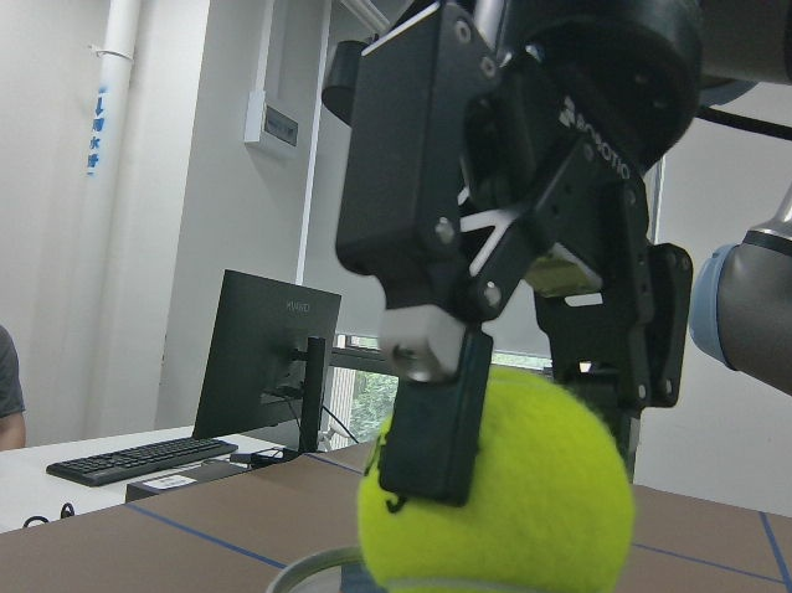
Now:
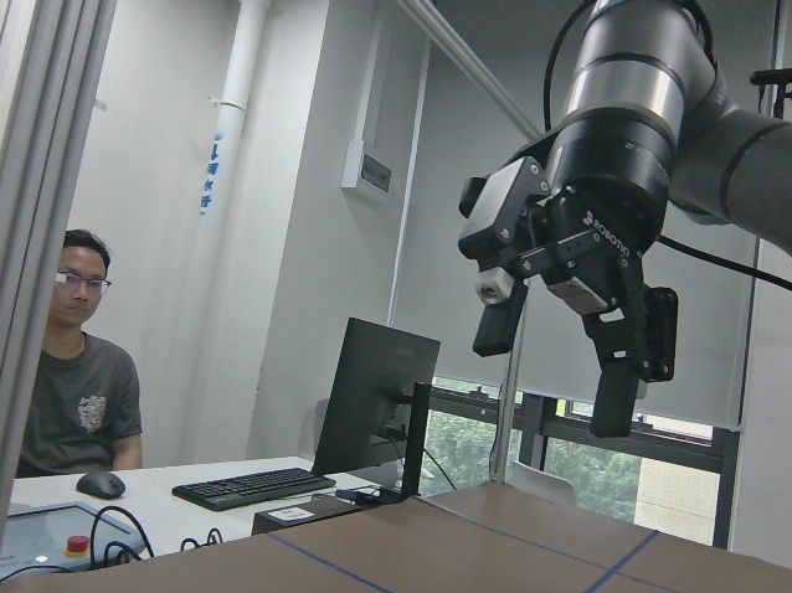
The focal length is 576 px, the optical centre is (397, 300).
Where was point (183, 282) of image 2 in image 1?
[74, 249]
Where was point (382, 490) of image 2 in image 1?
[285, 451]
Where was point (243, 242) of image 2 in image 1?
[139, 204]
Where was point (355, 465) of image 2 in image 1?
[246, 426]
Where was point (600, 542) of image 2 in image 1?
hidden
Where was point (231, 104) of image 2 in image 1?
[115, 53]
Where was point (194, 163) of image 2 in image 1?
[79, 120]
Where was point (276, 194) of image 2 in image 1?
[170, 150]
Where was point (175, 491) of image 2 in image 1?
[49, 469]
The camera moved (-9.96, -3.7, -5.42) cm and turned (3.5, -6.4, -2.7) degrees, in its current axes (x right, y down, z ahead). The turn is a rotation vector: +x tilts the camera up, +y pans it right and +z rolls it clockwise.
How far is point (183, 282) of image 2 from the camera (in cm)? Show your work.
Same point in image 1: (74, 249)
Lens distortion: small
Without the rotation = (74, 249) rotated by (-3.5, 6.4, 2.7) degrees = (157, 273)
Disparity in x = 157 - 183 = -26 px
Pixels from centre = 157 - 397 = -240 px
Depth = (focal length × move right - pixels from centre × move ahead) / disparity = (576 × (-9.96) - (-240) × (-5.42)) / (-26) = (-5736.96 - 1300.8) / (-26) = -7037.76 / (-26) = 270.7 cm
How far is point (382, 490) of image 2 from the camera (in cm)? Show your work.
Same point in image 1: (285, 451)
Lens distortion: small
Without the rotation = (285, 451) rotated by (-3.5, 6.4, 2.7) degrees = (341, 483)
Disparity in x = 341 - 382 = -41 px
Pixels from centre = 341 - 397 = -56 px
Depth = (focal length × move right - pixels from centre × move ahead) / disparity = (576 × (-9.96) - (-56) × (-5.42)) / (-41) = (-5736.96 - 303.52) / (-41) = -6040.48 / (-41) = 147.3 cm
